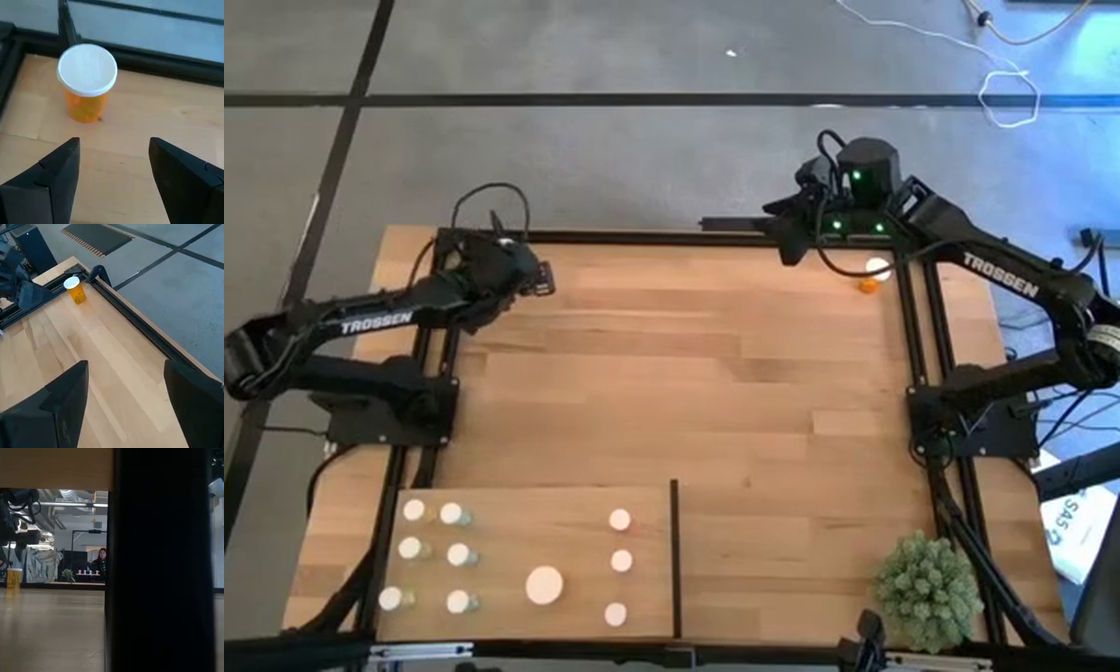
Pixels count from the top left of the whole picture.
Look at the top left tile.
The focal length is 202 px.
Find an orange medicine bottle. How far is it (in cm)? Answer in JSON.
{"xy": [86, 81], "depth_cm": 14.7}
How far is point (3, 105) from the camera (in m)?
0.195
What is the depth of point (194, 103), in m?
0.226
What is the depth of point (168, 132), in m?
0.208
